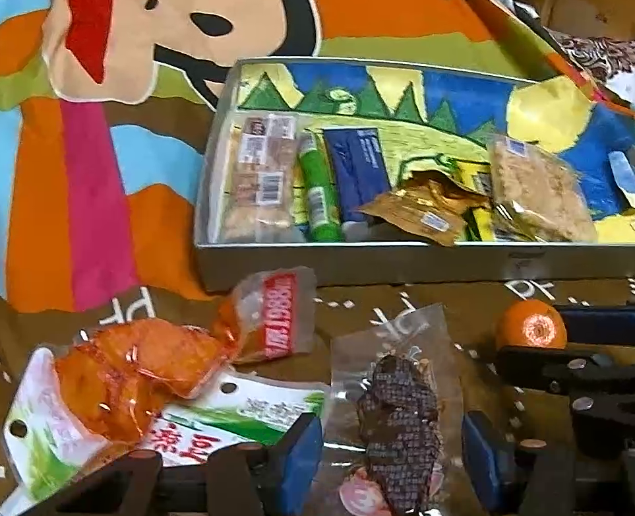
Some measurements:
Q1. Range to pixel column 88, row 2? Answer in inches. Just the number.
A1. 15.2

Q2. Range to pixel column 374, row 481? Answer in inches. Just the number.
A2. 5.3

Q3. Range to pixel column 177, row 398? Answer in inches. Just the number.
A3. 7.8

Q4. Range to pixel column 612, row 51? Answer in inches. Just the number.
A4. 20.6

